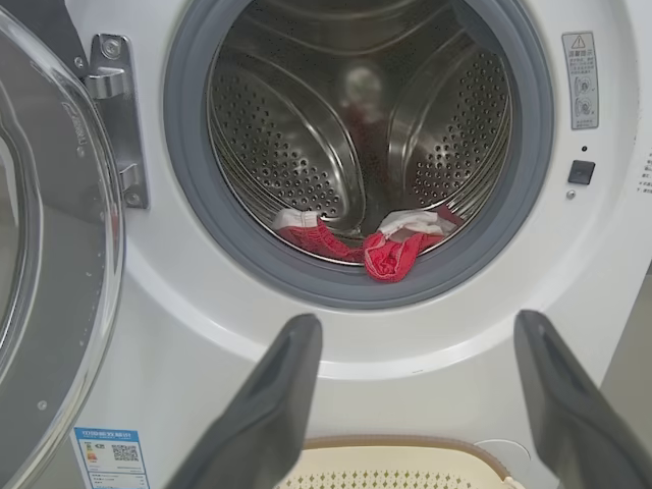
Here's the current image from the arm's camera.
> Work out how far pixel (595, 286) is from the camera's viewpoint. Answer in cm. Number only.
48.0
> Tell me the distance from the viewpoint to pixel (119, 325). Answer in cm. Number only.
53.0
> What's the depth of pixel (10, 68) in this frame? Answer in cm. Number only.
29.2
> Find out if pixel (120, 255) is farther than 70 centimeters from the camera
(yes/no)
no
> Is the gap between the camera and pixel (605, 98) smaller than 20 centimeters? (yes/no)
no
